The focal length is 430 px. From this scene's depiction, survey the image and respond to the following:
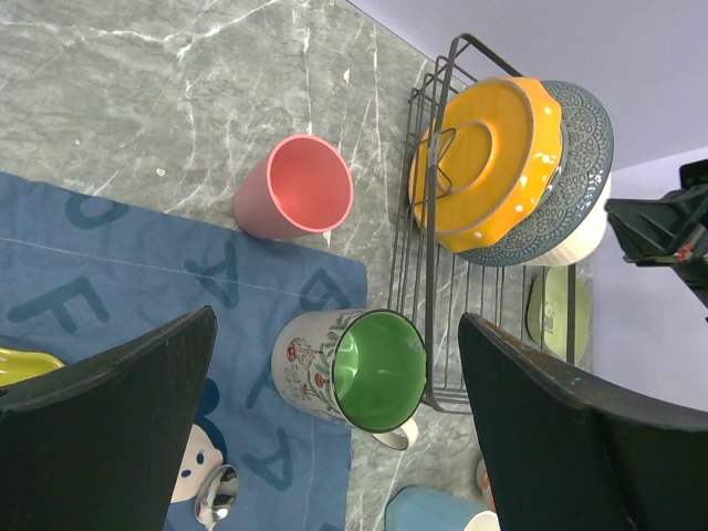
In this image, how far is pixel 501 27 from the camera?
0.555 m

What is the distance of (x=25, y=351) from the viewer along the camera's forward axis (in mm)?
297

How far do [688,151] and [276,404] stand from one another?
84.0cm

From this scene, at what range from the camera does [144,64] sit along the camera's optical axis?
37.6cm

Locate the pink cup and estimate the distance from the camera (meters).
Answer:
(297, 188), 0.404 meters

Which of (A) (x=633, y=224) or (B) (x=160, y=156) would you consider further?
(A) (x=633, y=224)

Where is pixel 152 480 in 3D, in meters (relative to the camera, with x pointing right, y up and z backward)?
(-0.049, -0.052, -0.105)

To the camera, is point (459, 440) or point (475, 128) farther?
point (459, 440)

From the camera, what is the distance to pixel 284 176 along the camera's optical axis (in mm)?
397

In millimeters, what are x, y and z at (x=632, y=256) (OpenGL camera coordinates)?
(323, 14, -496)

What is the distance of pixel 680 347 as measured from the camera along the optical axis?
2.388 ft

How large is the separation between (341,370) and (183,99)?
0.986 ft

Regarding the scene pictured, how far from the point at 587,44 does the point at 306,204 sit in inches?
17.88

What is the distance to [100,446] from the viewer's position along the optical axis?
83 millimetres

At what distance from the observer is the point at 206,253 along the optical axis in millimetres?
388

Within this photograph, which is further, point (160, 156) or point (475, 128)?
point (475, 128)

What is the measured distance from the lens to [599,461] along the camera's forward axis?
6.3 cm

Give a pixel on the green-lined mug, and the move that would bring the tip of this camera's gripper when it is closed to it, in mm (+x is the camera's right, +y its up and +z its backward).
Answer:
[354, 368], offset (8, -86, -297)

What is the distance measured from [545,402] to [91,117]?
0.393m
